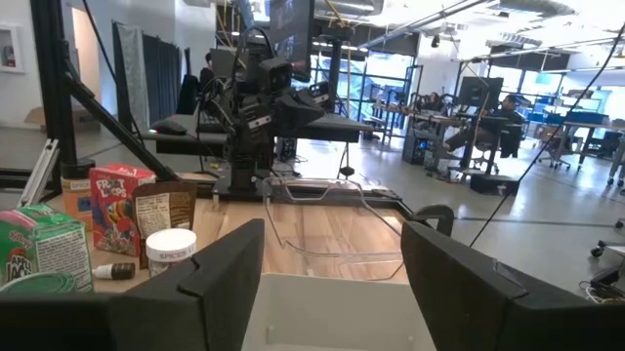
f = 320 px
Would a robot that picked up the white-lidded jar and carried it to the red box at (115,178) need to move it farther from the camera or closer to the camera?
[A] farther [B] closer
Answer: [A]
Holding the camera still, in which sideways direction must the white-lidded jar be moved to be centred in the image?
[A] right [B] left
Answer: [A]
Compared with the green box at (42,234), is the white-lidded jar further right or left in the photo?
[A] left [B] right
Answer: [B]
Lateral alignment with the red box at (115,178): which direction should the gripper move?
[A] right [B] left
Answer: [B]
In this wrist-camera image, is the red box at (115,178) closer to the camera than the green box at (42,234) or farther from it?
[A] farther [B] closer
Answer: [A]
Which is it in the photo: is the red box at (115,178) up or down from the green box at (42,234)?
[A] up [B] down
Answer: [A]
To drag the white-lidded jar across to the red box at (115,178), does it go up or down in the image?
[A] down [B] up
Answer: [B]
